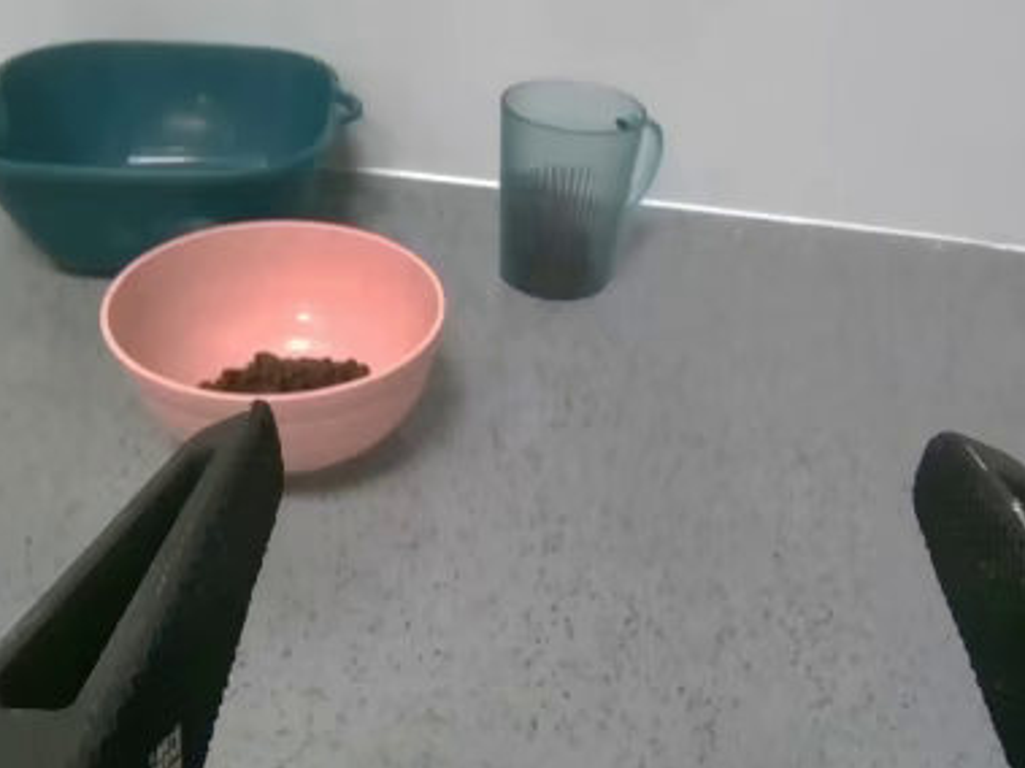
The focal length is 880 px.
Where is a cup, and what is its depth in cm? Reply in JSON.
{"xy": [580, 133], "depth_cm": 47.2}
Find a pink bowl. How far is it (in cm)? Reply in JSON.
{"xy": [288, 288], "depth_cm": 45.1}
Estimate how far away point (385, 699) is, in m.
0.324
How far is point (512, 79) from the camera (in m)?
0.611
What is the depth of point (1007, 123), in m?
0.608
